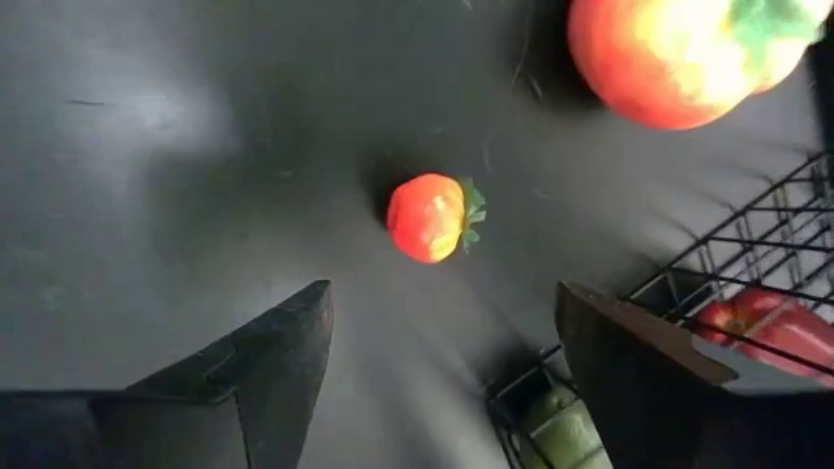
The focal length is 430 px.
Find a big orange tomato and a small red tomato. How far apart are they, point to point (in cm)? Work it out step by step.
Big orange tomato: pixel (675, 57), depth ≈ 13.7 cm
Small red tomato: pixel (435, 203), depth ≈ 15.3 cm
Gap across the image ≈ 9.0 cm
Depth gap = 15.3 - 13.7 = 1.6 cm
Distance = √(gap across the image² + depth gap²) = √(9.0² + 1.6²) = 9.1 cm
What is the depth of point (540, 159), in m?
0.193
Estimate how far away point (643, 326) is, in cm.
7.8
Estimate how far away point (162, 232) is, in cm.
15.5
